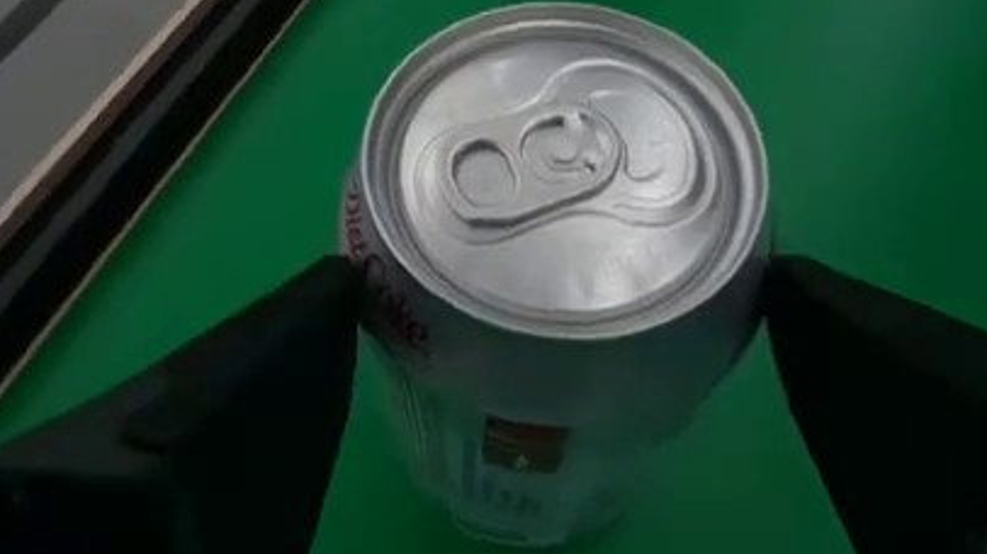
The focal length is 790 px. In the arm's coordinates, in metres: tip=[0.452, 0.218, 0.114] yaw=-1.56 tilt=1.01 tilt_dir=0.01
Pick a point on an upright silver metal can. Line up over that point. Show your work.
Upright silver metal can: at (557, 241)
Where the gripper would land: (557, 298)
Offset right in the image ≈ -0.001 m
Offset up in the image ≈ -0.001 m
Image right, in the arm's axes = (cos(yaw), sin(yaw)) = (cos(-1.56), sin(-1.56)) = (0.011, -1.000)
Image up, in the arm's axes = (-sin(yaw), cos(yaw)) = (1.000, 0.011)
Move = offset right · image right + offset up · image up = -0.001 · (0.011, -1.000) + (-0.001) · (1.000, 0.011) = (-0.001, 0.001) m
Goal = tip + move = (0.452, 0.218) + (-0.001, 0.001) = (0.451, 0.219) m
Distance to move = √((-0.001)² + 0.001²) = 0.001 m
Lined up before the move (within 0.02 m)? 0.001 < 0.02, so yes
